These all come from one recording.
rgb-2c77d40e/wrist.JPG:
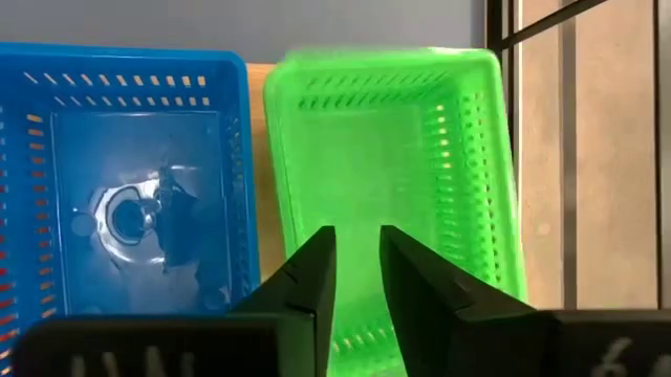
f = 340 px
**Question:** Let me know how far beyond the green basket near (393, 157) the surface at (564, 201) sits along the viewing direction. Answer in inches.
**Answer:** 47.3

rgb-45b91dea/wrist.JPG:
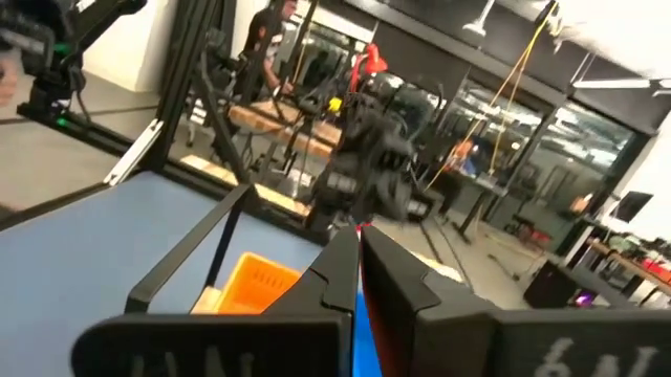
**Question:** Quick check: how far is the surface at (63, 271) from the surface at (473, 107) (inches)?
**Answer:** 174.1

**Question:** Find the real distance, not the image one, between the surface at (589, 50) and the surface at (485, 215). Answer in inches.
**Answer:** 89.5

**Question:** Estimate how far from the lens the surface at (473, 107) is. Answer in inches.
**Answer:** 163.7

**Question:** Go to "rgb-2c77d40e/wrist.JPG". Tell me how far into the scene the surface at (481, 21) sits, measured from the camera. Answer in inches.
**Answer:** 12.4

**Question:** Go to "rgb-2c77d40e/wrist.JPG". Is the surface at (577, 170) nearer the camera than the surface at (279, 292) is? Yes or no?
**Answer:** No

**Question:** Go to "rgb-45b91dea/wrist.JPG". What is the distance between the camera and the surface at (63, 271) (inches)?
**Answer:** 15.1

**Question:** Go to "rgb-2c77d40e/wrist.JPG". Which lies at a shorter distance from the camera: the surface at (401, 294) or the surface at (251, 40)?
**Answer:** surface at (401, 294)

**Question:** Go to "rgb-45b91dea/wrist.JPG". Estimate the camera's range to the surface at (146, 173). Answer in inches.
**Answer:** 27.6

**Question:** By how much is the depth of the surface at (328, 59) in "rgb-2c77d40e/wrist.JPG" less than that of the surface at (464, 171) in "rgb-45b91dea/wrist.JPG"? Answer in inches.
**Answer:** 164.2

